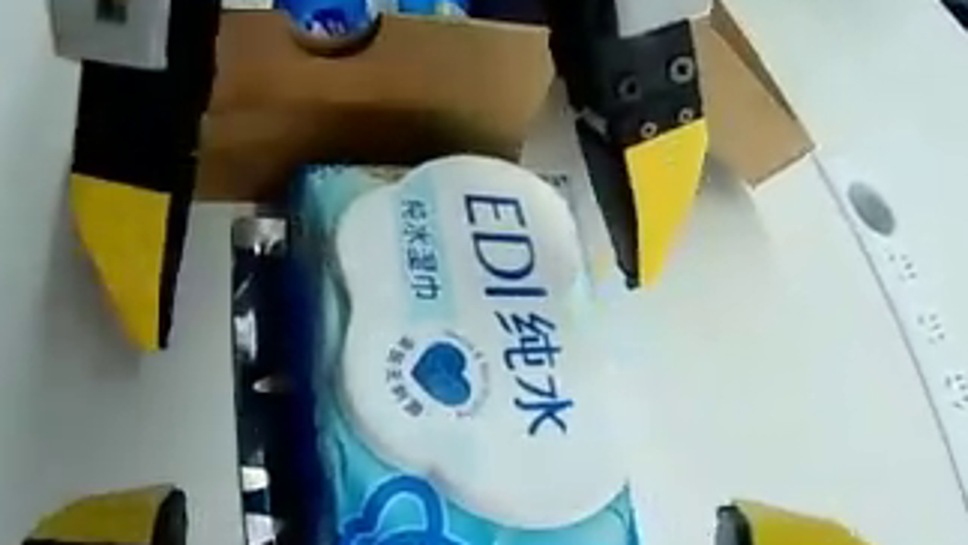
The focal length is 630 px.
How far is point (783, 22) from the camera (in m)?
0.462
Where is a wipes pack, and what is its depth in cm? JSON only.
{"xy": [472, 525], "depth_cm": 13.0}
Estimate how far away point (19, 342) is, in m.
0.182
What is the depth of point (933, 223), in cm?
35.3
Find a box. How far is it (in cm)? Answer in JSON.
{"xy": [394, 94], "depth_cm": 20.6}
